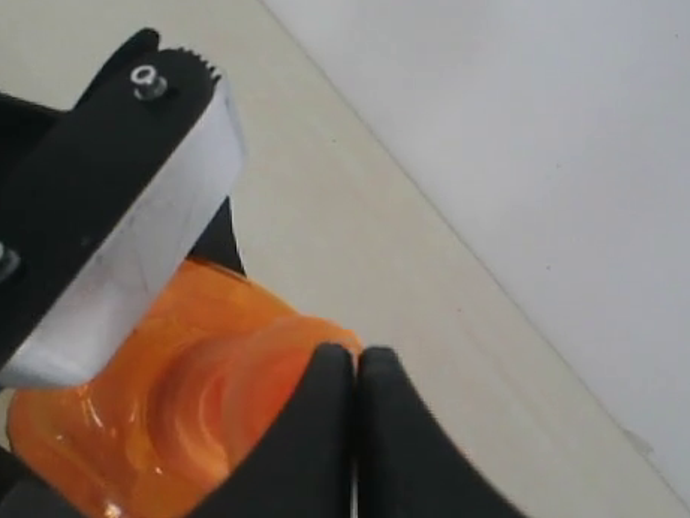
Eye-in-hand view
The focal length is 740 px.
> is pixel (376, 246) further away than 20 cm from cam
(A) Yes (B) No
(A)
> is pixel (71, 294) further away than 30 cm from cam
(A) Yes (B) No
(B)
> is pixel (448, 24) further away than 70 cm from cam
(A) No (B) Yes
(A)
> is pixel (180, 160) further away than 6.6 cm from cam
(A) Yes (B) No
(A)
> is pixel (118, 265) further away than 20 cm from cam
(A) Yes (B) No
(B)
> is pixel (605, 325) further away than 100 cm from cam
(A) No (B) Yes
(A)
